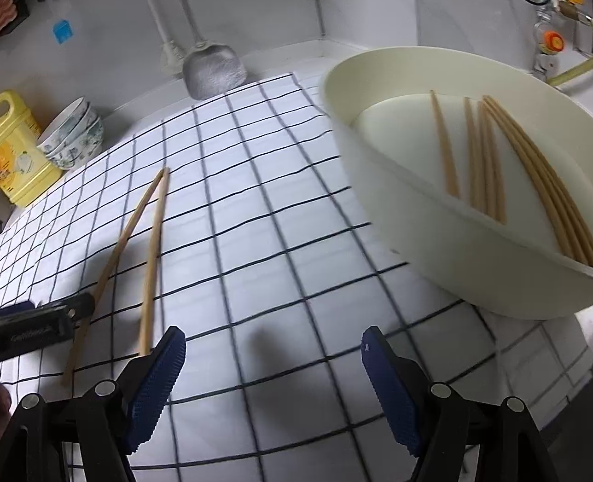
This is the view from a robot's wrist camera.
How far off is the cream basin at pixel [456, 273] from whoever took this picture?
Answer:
I'd say 12.2 centimeters.
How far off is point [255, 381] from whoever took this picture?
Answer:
I'd say 13.7 centimeters.
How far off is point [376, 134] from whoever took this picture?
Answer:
I'd say 22.1 centimeters.
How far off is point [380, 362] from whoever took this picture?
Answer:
I'd say 9.3 centimeters.
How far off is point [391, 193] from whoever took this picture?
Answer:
I'd say 12.4 centimeters.
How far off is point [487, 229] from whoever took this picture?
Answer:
I'd say 8.5 centimeters.
